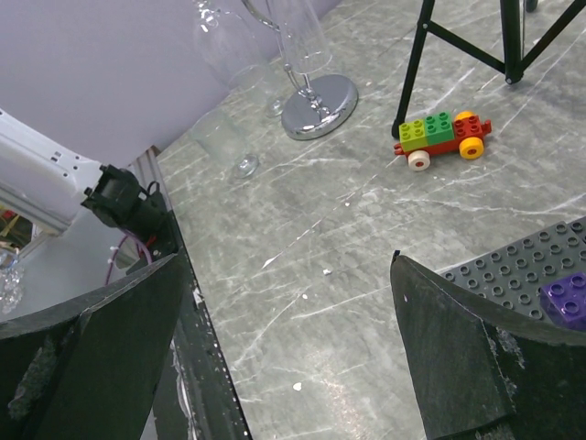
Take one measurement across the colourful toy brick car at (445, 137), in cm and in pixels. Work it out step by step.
Physical span: about 11.9 cm
Edges: (395, 149), (490, 128)
Span in pixels = sqrt((490 - 395)^2 + (149 - 128)^2) = 97 px
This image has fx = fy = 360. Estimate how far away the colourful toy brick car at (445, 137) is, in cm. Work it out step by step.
Distance from the camera = focal length * physical span / span in pixels = 360 * 11.9 / 97 = 44.2 cm
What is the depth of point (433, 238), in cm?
42.0
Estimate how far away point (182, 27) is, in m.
0.783
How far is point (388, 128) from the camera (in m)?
0.553
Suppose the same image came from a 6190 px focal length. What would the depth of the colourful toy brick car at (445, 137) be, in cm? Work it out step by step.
Distance from the camera = focal length * physical span / span in pixels = 6190 * 11.9 / 97 = 759.4 cm
